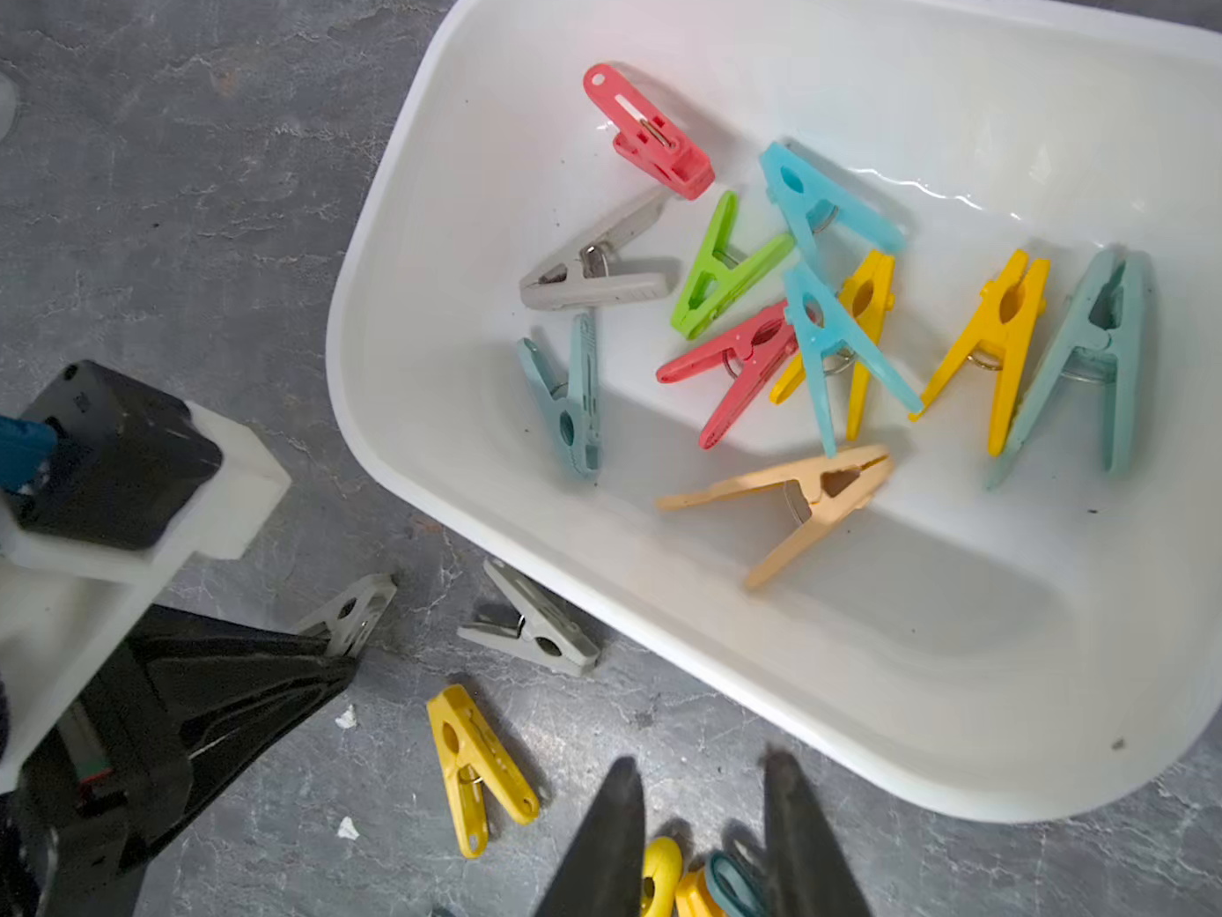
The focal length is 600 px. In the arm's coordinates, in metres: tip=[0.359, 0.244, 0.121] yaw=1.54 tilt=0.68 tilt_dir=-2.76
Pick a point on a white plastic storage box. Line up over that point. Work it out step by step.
White plastic storage box: at (977, 759)
Going straight down, the gripper lands at: (751, 725)
Error right in the image: about 0.049 m
Error up in the image: about -0.007 m
Image right, in the arm's axes = (cos(yaw), sin(yaw)) = (cos(1.54), sin(1.54)) = (0.031, 1.000)
Image up, in the arm's axes = (-sin(yaw), cos(yaw)) = (-1.000, 0.031)
Move = error right * image right + error up * image up = 0.049 * (0.031, 1.000) + (-0.007) * (-1.000, 0.031) = (0.009, 0.049) m
New position = tip + move = (0.359, 0.244) + (0.009, 0.049) = (0.368, 0.293) m
Length of the move = sqrt(0.009^2 + 0.049^2) = 0.050 m
Lined up already (within 0.02 m)? 0.050 >= 0.02, so no
